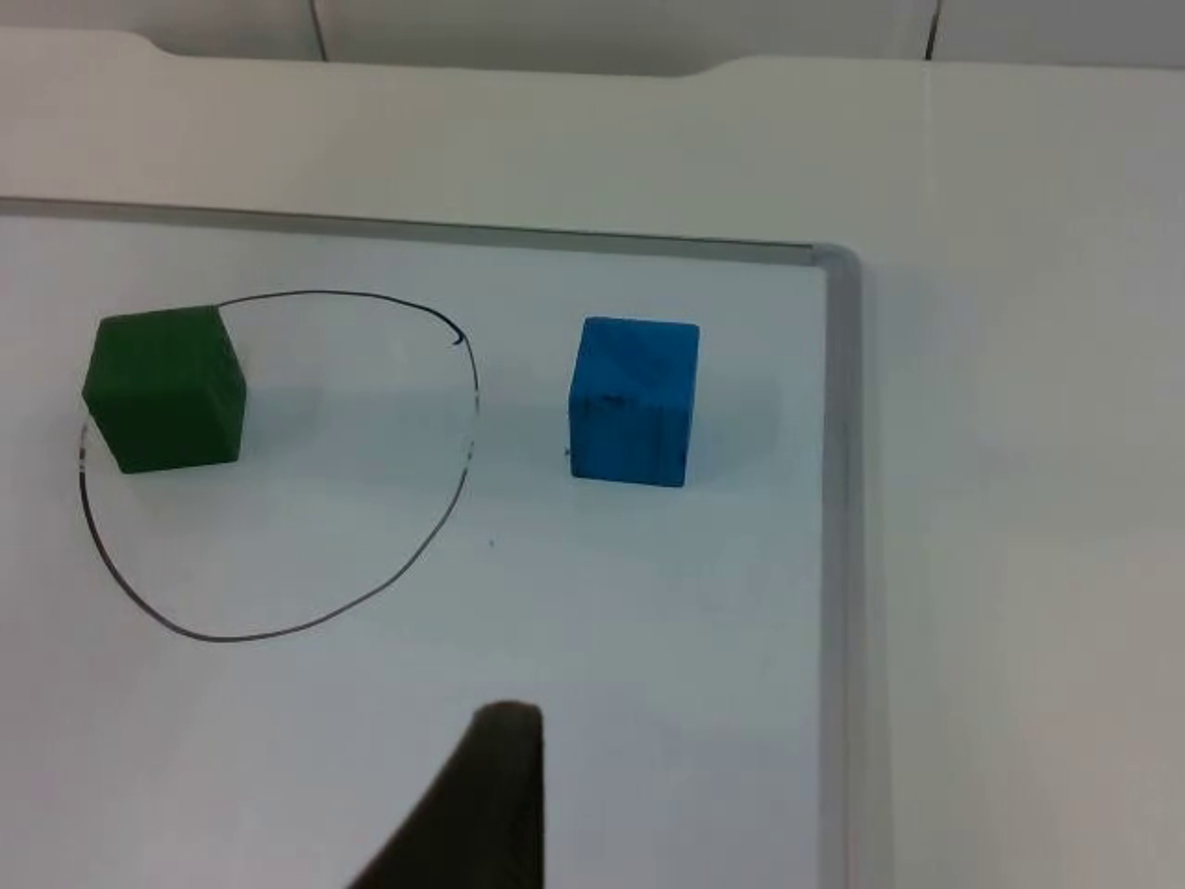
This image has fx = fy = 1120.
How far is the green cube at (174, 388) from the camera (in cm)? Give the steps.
True span ≈ 6.9 cm
Opposite edges: (84, 398), (244, 381)
Apparent span = √((244 - 84)² + (398 - 381)²) = 161 px
Distance = focal length × true span / apparent span = 1120 × 6.9 / 161 = 48.0 cm
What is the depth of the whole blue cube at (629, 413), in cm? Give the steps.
True span ≈ 6.6 cm
Opposite edges: (623, 480), (639, 321)
Apparent span = √((639 - 623)² + (480 - 321)²) = 160 px
Distance = focal length × true span / apparent span = 1120 × 6.6 / 160 = 46.2 cm
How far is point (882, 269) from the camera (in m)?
0.573
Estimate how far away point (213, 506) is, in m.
0.480
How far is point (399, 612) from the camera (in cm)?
44.0
